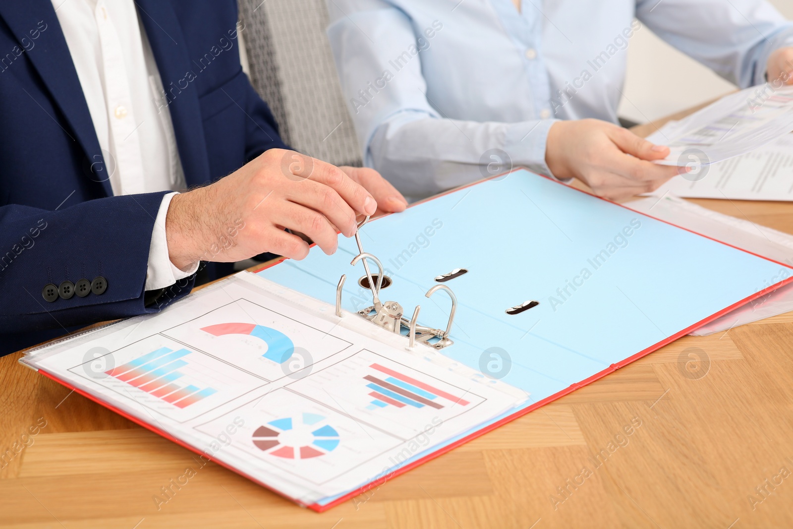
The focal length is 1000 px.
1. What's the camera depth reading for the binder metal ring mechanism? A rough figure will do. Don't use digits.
seventy-seven centimetres
